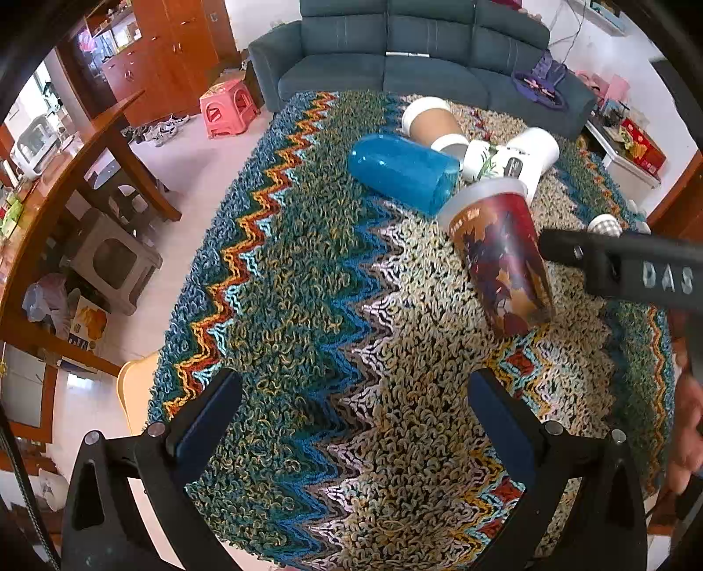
Which is nearer to the camera, would you say: pixel (159, 149) or the brown sleeved cup at (433, 125)? Reply in plain English.
the brown sleeved cup at (433, 125)
Can you measure the zigzag rug at (308, 308) to pixel (161, 111), in cm? Reply in plain English.
Around 284.2cm, point to point.
Please report the distance between the lens and the red printed cup at (501, 259). In cm, please. Reply in plain English.
17.4cm, roughly.
Tell me the distance between the camera and pixel (303, 126). In cm, please. Reply in plain English.
I'd say 35.4cm.
The blue cup at (402, 171) is how far from the camera, in cm? Reply in plain English.
Around 22.7cm.
